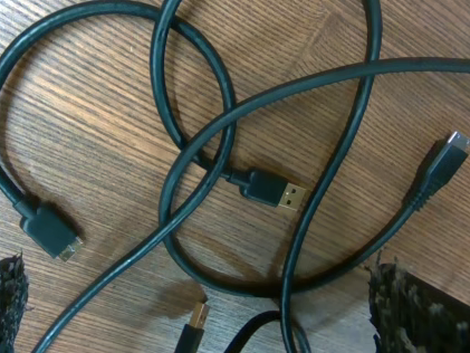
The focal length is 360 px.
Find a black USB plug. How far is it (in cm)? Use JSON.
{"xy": [47, 228], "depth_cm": 15.5}
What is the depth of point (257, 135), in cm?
16.8
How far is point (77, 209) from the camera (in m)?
0.163
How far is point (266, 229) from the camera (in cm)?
18.5
